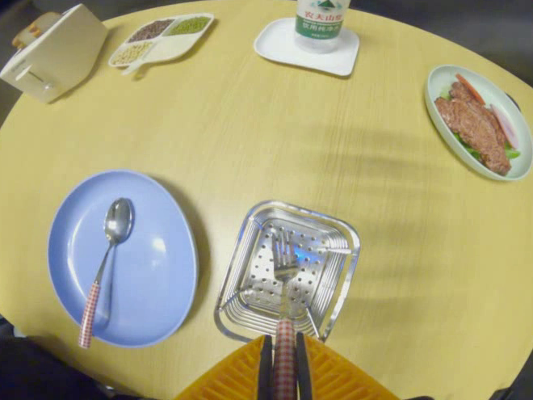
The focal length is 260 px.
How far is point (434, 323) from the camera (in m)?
0.27
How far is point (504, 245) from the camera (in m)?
0.27
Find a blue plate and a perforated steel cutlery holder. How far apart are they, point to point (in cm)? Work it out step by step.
Blue plate: at (153, 279), depth ≈ 25.7 cm
Perforated steel cutlery holder: at (335, 237), depth ≈ 25.8 cm
Gap in the image plane ≈ 20.0 cm
Depth gap = 25.8 − 25.7 = 0.1 cm
Distance = √(gap in the image plane² + depth gap²) = √(20.0² + 0.1²) = 20.0 cm
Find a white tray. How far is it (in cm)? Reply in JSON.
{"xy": [286, 44], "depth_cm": 27.2}
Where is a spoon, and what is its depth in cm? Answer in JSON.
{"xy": [118, 219], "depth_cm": 25.1}
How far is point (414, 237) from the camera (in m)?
0.27
